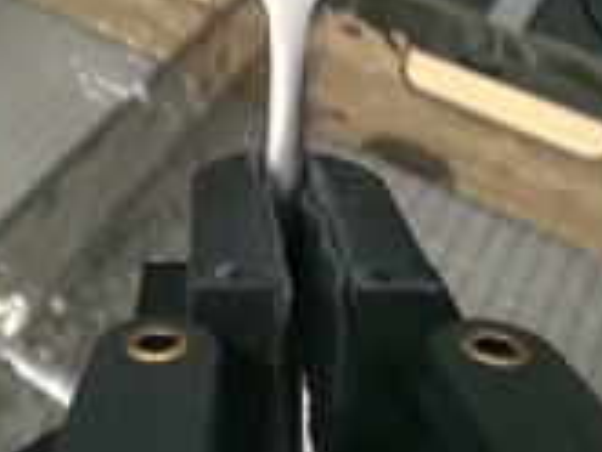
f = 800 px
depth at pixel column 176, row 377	6.6cm
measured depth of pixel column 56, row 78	35.3cm
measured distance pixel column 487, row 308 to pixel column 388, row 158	7.7cm
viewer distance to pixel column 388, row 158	34.3cm
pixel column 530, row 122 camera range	31.1cm
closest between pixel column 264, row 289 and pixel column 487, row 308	Pixel column 264, row 289
